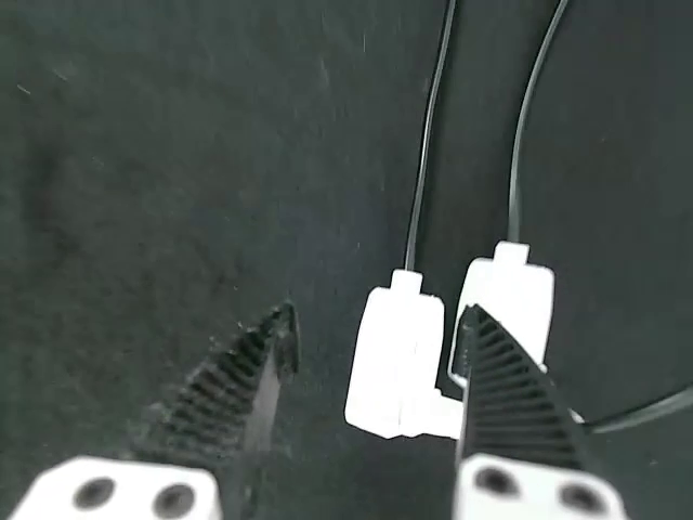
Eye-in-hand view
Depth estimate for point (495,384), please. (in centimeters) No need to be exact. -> 10
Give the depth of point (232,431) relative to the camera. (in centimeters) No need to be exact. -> 9
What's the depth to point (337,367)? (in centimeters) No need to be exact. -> 19
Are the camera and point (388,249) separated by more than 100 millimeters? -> yep
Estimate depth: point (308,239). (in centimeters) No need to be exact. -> 18
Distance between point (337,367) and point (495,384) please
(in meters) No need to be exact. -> 0.09
